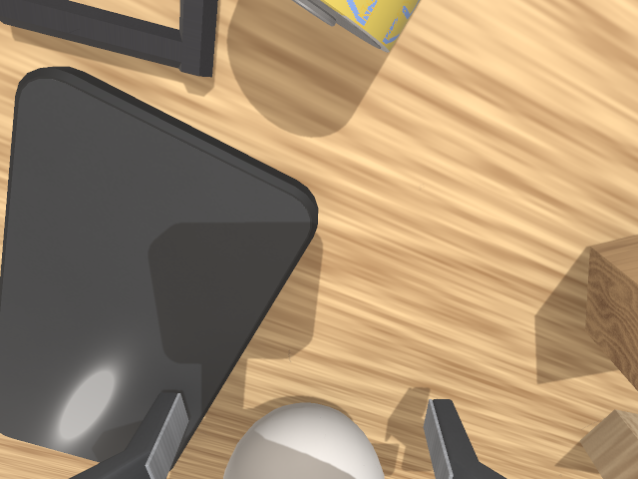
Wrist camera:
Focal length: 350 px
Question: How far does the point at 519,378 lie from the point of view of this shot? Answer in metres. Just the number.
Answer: 0.131

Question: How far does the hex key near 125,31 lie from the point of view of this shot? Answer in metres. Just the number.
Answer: 0.072

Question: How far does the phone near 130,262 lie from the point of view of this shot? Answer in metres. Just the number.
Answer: 0.099

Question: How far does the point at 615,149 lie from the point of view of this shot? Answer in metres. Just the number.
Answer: 0.088

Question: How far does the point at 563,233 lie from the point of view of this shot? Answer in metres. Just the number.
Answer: 0.100

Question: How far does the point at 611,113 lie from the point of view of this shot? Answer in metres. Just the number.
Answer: 0.084

